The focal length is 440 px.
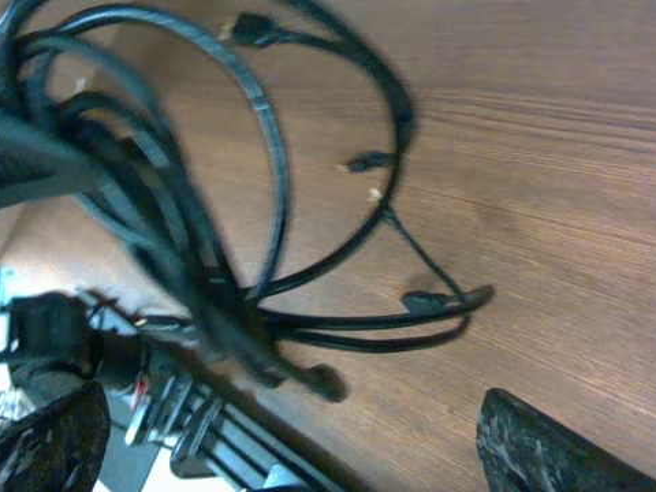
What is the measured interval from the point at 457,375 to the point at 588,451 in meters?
0.295

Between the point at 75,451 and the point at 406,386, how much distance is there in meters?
0.319

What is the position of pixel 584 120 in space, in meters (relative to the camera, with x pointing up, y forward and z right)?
(0.100, 0.368, 0.205)

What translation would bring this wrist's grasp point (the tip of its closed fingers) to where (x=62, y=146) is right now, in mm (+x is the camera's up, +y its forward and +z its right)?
(68, 48, -82)

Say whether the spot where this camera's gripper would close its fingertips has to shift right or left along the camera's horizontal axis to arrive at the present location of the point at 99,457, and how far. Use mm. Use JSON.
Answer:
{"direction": "left", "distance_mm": 39}

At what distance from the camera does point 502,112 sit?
40.6 centimetres

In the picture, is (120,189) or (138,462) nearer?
(120,189)

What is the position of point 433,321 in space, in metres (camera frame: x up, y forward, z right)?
(-0.062, 0.372, 0.087)

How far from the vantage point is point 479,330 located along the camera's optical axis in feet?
1.160

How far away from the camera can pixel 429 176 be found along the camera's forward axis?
420 millimetres

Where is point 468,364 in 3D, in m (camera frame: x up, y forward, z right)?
(-0.091, 0.349, 0.107)

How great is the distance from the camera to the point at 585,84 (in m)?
0.378

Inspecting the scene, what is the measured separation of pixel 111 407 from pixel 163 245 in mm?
438

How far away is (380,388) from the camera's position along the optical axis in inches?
14.81

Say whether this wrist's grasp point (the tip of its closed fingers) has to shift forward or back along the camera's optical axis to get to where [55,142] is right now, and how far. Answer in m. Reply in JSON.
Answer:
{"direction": "forward", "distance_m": 0.047}

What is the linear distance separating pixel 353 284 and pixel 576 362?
18.6 centimetres

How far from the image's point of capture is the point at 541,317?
13.20 inches

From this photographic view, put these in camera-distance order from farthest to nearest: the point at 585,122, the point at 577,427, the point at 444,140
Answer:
the point at 444,140
the point at 585,122
the point at 577,427

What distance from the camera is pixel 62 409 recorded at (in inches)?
2.89

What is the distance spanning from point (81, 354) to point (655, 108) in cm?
51.5

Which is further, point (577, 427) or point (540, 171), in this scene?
point (540, 171)

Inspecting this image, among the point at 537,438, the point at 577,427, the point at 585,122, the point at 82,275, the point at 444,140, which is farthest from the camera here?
the point at 82,275

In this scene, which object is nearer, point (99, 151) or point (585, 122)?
point (99, 151)

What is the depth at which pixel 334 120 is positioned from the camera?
0.504 meters

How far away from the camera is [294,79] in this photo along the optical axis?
0.562 m

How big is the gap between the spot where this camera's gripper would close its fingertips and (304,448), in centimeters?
33.0

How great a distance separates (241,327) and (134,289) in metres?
0.482
